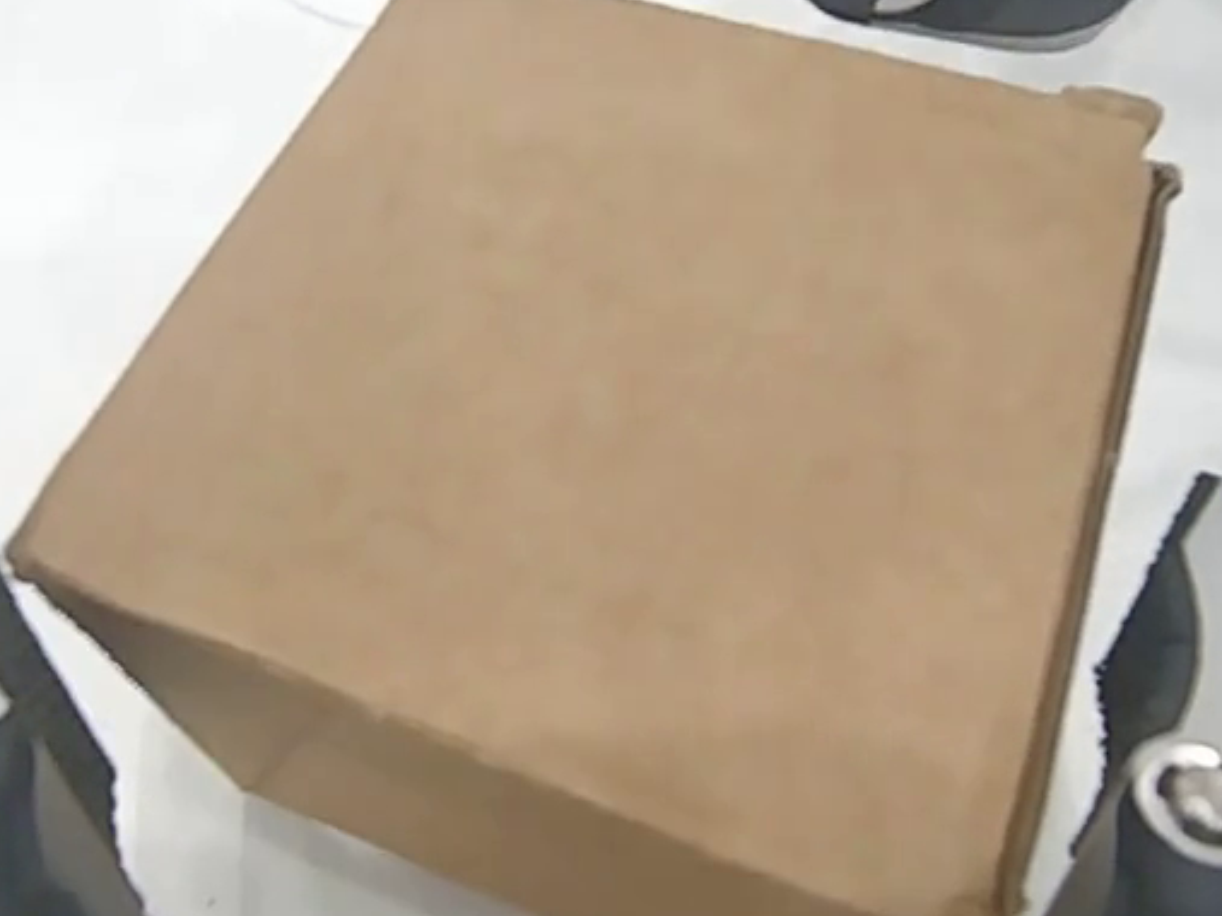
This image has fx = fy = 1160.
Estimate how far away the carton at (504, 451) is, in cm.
9.7
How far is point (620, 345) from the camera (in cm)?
10.1
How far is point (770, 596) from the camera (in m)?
0.09
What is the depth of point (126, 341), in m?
0.20
